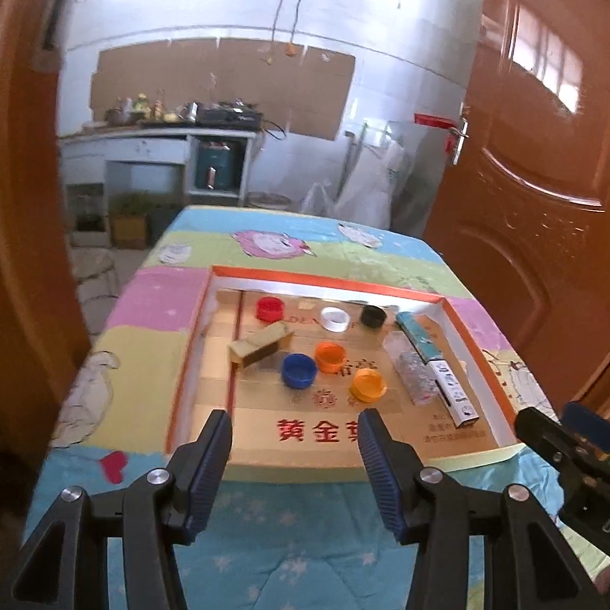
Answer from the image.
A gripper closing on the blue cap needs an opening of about 2.9 centimetres.
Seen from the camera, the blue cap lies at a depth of 25.8 centimetres.
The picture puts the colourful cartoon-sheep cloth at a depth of 15.4 centimetres.
